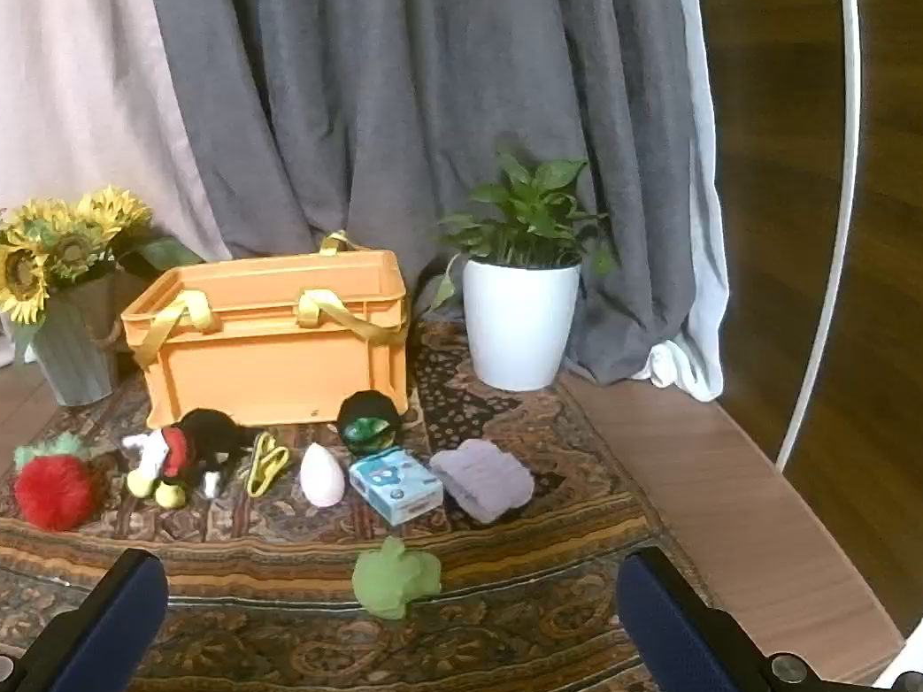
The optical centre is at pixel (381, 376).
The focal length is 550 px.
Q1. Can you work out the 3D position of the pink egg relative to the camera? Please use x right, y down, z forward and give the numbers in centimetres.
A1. [-5.9, 7.3, 46.7]

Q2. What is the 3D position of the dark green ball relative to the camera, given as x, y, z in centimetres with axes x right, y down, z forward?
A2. [-2.1, 2.6, 51.0]

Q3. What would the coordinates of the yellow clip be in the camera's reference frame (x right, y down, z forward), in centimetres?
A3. [-11.6, 6.7, 49.9]

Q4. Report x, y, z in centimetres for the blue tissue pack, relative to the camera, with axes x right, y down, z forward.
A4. [0.3, 8.0, 45.1]

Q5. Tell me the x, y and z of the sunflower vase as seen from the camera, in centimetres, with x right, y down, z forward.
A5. [-39.3, -9.2, 57.2]

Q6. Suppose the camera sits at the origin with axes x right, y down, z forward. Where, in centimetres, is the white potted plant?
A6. [14.3, -9.3, 58.3]

